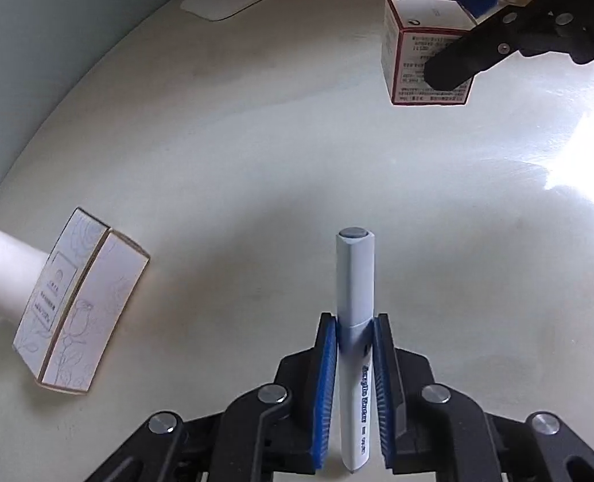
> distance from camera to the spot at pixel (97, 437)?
18.6cm
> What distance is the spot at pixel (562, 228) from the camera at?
17.3cm
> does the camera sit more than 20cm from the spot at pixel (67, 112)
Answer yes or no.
Yes
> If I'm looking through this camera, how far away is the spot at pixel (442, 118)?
23.0cm
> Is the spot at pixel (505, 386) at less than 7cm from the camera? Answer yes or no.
No
